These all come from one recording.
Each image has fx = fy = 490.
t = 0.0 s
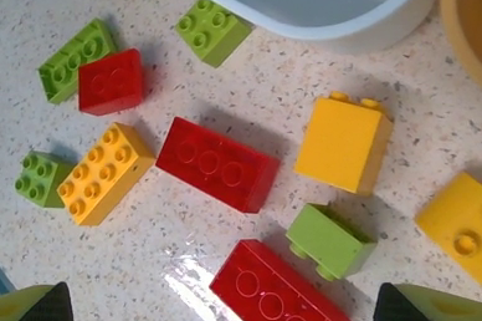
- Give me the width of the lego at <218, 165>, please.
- 0.032 m
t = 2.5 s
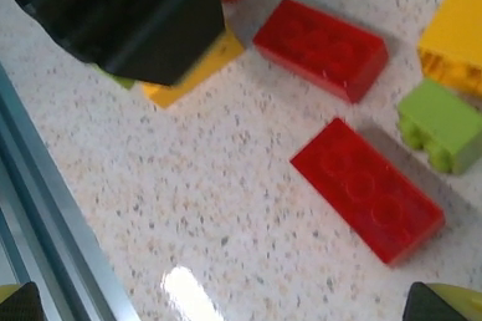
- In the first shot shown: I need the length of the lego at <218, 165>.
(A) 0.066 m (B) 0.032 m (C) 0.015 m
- (A) 0.066 m
